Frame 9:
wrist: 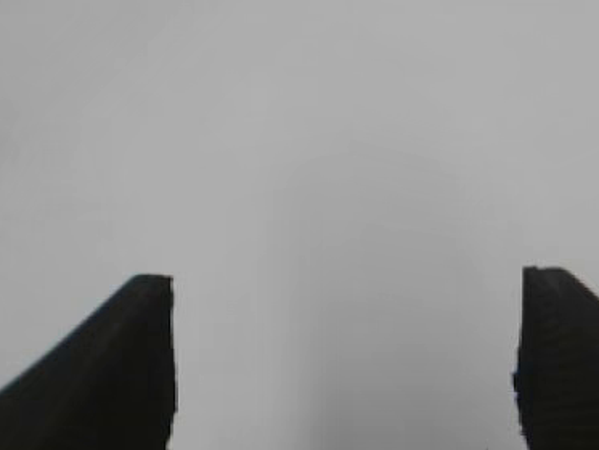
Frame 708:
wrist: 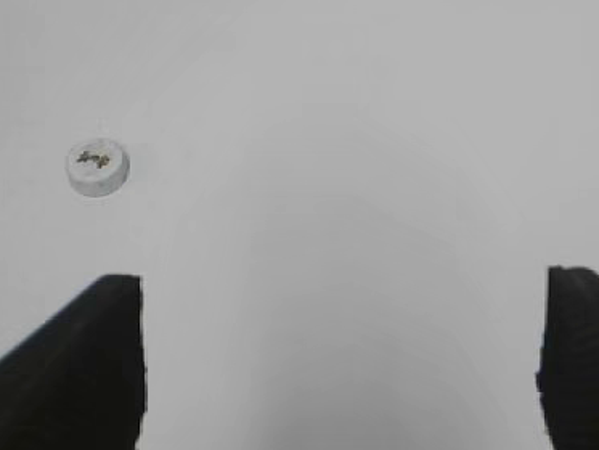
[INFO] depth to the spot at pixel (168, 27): 46.8 centimeters
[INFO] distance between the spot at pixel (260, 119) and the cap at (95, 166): 9.1 centimeters
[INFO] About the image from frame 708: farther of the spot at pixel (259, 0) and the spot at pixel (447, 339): the spot at pixel (259, 0)
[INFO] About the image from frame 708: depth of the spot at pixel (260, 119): 43.4 centimeters
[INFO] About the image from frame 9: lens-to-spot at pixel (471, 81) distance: 44.3 centimeters
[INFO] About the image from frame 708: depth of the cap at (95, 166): 40.3 centimeters
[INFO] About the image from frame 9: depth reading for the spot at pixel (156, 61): 46.7 centimeters
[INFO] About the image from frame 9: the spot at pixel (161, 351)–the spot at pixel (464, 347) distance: 26.8 centimeters
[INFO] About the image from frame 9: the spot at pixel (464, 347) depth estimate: 36.1 centimeters
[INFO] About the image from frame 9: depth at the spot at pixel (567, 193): 40.0 centimeters
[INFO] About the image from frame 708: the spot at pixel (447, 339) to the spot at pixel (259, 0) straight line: 24.3 centimeters
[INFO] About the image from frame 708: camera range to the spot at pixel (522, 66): 45.9 centimeters
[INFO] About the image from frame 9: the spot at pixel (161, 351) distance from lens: 11.4 centimeters
